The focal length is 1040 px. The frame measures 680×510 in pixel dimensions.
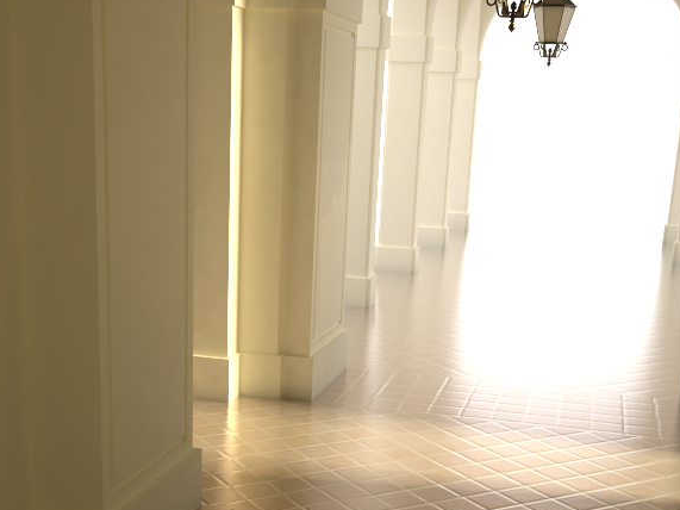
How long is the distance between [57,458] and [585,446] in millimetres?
4981

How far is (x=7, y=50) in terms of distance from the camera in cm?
550

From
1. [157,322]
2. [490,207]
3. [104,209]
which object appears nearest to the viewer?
[104,209]

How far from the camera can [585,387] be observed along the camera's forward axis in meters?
11.1

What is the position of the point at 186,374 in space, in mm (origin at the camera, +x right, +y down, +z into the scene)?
(-1034, 799, 6956)

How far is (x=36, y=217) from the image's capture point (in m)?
5.64

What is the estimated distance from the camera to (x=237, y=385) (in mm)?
10130

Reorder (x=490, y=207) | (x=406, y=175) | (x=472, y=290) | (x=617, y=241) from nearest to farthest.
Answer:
(x=472, y=290)
(x=406, y=175)
(x=617, y=241)
(x=490, y=207)

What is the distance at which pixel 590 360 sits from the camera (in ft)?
40.8

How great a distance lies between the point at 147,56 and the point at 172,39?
38 centimetres

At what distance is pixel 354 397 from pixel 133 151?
494 cm

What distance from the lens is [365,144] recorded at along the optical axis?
15054 mm

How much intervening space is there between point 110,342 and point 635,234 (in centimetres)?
2322

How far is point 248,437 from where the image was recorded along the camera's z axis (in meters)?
8.83

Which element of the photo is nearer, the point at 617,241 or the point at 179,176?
the point at 179,176

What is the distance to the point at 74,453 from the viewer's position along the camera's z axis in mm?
5763

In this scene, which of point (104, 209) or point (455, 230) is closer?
point (104, 209)

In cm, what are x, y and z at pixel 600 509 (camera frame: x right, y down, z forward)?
(191, 185, 751)

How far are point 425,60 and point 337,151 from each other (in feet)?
27.5

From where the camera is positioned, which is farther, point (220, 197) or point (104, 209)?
point (220, 197)

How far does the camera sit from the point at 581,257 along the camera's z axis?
22.0m

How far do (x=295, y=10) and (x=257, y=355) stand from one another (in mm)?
3158

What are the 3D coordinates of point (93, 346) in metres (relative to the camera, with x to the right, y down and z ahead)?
(-1.35, 0.49, 5.65)
